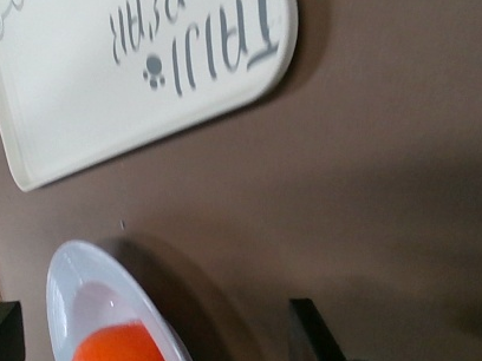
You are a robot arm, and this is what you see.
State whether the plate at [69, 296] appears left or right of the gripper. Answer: left
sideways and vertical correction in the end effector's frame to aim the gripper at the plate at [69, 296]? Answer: left: 7.8 cm / down: 8.0 cm
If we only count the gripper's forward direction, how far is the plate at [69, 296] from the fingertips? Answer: 17.6 cm
